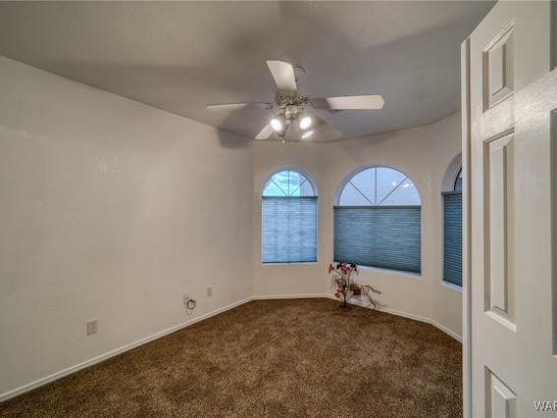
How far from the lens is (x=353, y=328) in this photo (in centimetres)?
304

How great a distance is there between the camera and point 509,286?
818 millimetres

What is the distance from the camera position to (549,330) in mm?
657

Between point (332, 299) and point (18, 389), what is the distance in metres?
3.50

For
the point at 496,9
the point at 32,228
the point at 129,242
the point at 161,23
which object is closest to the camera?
the point at 496,9

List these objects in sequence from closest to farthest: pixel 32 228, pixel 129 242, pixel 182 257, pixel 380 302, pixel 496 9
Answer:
pixel 496 9, pixel 32 228, pixel 129 242, pixel 182 257, pixel 380 302

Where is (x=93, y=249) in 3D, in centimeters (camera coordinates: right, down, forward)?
(-169, 37, 230)

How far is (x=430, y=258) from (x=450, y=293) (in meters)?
0.47

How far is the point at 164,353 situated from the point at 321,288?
2.45 meters

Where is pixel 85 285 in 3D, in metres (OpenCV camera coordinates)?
(-1.72, 0.68, 2.25)

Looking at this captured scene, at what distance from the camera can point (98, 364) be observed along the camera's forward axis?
2.29 meters

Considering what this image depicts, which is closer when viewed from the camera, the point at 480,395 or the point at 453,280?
the point at 480,395

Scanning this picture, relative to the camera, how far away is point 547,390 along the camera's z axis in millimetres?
659

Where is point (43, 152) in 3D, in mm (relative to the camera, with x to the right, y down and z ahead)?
(-1896, -456, 2022)

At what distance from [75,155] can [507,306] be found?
2953 mm

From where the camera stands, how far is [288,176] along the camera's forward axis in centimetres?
415

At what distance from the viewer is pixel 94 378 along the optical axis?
6.90ft

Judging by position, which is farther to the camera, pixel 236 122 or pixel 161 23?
pixel 236 122

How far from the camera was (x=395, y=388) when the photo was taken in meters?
2.02

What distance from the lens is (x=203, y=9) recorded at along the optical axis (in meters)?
1.42

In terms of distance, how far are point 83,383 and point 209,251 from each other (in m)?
1.68

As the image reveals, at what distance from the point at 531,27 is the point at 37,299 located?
10.4 feet

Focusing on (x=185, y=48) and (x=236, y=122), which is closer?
(x=185, y=48)
